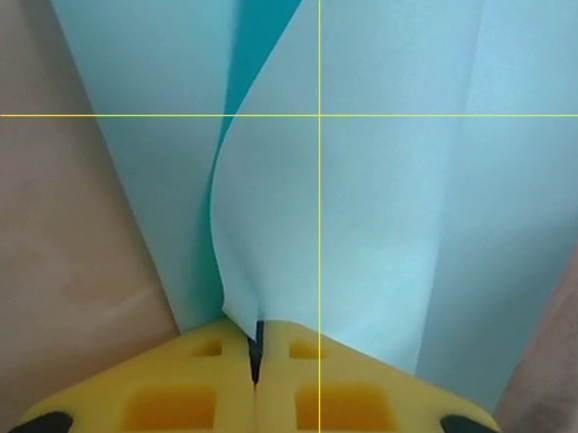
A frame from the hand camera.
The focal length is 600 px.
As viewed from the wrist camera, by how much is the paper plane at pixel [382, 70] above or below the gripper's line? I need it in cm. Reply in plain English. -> The vertical component of the paper plane at pixel [382, 70]'s offset from the gripper axis, in the wrist image, is 4.2 cm up.
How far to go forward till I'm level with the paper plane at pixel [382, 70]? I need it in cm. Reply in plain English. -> In the pointing direction, the distance still to close between the jaws and the paper plane at pixel [382, 70] is 1.4 cm.
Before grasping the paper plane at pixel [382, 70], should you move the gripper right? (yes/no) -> Yes
